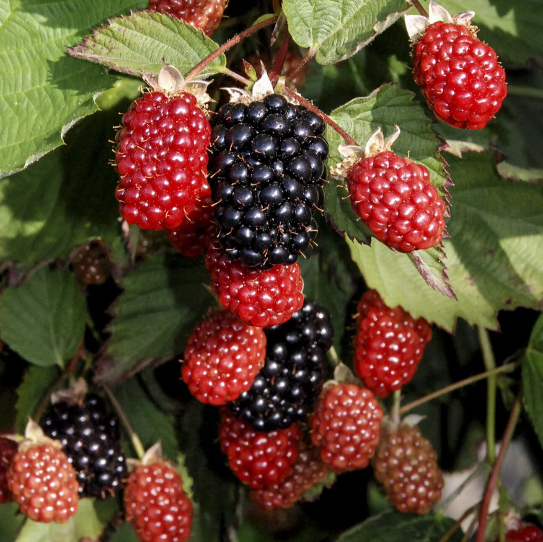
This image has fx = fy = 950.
Which is the more faraway one, the leaf with serrated margin seen at (409, 144) or the red unripe blackberry seen at (161, 159)?
Answer: the leaf with serrated margin
Relative to the camera, is the point at (108, 214) nearer than the black ripe blackberry seen at (266, 180)?
Answer: no
How far is the green leaf seen at (148, 45) from me, looking through this camera? I need it in centimeters.
Answer: roughly 15.0 cm
Identify whichever of the point at (142, 412) and the point at (181, 47) lies farther from the camera.
Answer: the point at (142, 412)
Estimate the distance that separates the black ripe blackberry seen at (266, 180) and the red unripe blackberry seen at (161, 159). I need it in centimeters.
Answer: roughly 1.6 cm
does the point at (164, 32) sit further than 30 cm away from the lens
Answer: no
